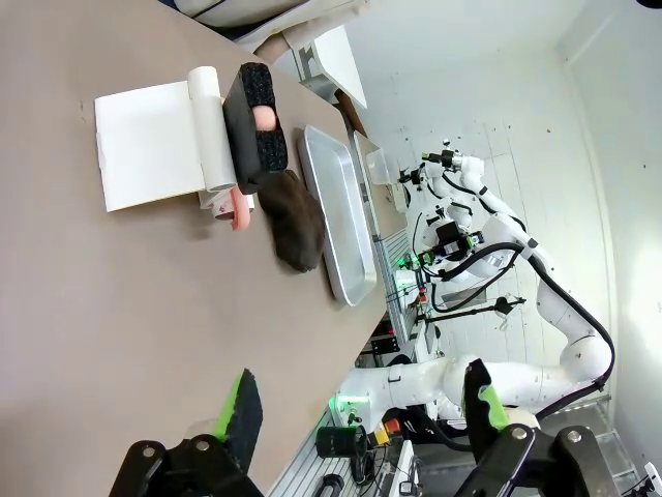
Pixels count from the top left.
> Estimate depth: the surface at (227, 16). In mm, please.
The depth is 542mm.
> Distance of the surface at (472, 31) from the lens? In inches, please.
It's about 120.1in away.
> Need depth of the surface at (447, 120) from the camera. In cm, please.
About 379.7cm.
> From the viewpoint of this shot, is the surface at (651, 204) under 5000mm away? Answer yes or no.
yes
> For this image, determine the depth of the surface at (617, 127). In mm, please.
Roughly 2569mm from the viewpoint.
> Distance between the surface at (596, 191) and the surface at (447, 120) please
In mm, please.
It comes to 1821mm.
